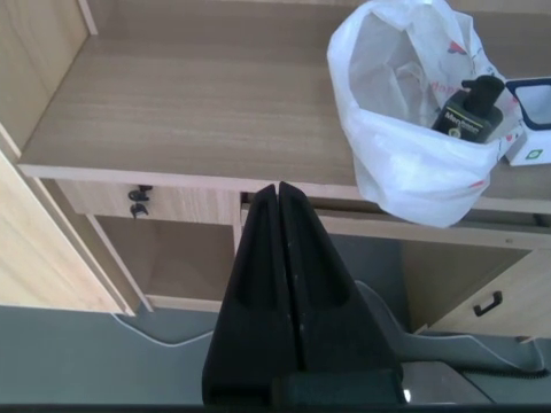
(1) Could you tell me how far apart point [543, 384] and point [79, 100] really are? [centimetres]
Solution: Approximately 136.0 centimetres
(2) please estimate depth for point [257, 26]
[centimetres]
Solution: Approximately 74.7 centimetres
(3) Looking at this photo, what's the depth of point [268, 137]? [centimetres]
Solution: Approximately 56.4 centimetres
(4) Distance of the bag @ [406, 126] from camera < 75 centimetres?
Solution: Yes
(5) Which one's nearer, point [115, 143] or point [543, 384]?
Solution: Point [115, 143]
